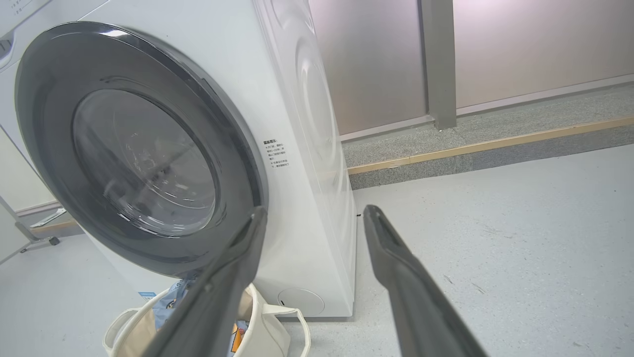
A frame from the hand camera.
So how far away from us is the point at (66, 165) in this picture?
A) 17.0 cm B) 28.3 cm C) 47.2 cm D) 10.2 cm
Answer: C
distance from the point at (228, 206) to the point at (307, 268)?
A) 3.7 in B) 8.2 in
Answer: B
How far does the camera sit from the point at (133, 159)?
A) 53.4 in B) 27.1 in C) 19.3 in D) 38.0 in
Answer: C
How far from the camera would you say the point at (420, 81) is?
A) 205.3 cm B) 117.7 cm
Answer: B
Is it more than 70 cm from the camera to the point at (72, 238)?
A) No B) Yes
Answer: B
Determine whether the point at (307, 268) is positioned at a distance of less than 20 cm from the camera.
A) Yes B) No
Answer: B
